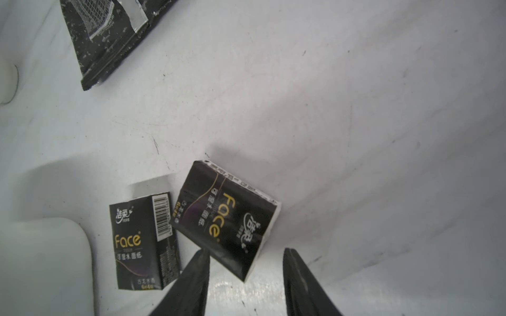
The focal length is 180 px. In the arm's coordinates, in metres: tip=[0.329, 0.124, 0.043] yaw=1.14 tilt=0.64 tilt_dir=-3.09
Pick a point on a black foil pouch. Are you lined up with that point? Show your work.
Black foil pouch: at (224, 214)
Spot straight below the gripper: (251, 255)
Gap right in the image ≈ -0.017 m
Gap up in the image ≈ 0.020 m
Image right, in the arm's axes = (cos(yaw), sin(yaw)) = (cos(1.14), sin(1.14)) = (0.418, 0.909)
Image up, in the arm's axes = (-sin(yaw), cos(yaw)) = (-0.909, 0.418)
Move = gap right × image right + gap up × image up = -0.017 × (0.418, 0.909) + 0.020 × (-0.909, 0.418) = (-0.025, -0.007) m
Target = tip + move = (0.329, 0.124) + (-0.025, -0.007) = (0.304, 0.117) m
Length of the move = √((-0.025)² + (-0.007)²) = 0.026 m
Lined up (within 0.02 m)? 0.026 ≥ 0.02, so no
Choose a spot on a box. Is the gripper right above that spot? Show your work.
Box: at (145, 241)
Spot straight below the gripper: (251, 255)
Gap right in the image ≈ -0.079 m
Gap up in the image ≈ -0.002 m
Image right, in the arm's axes = (cos(yaw), sin(yaw)) = (cos(1.14), sin(1.14)) = (0.418, 0.909)
Image up, in the arm's axes = (-sin(yaw), cos(yaw)) = (-0.909, 0.418)
Move = gap right × image right + gap up × image up = -0.079 × (0.418, 0.909) + (-0.002) × (-0.909, 0.418) = (-0.031, -0.073) m
Target = tip + move = (0.329, 0.124) + (-0.031, -0.073) = (0.298, 0.051) m
Length of the move = √((-0.031)² + (-0.073)²) = 0.079 m
Lined up (within 0.02 m)? 0.079 ≥ 0.02, so no
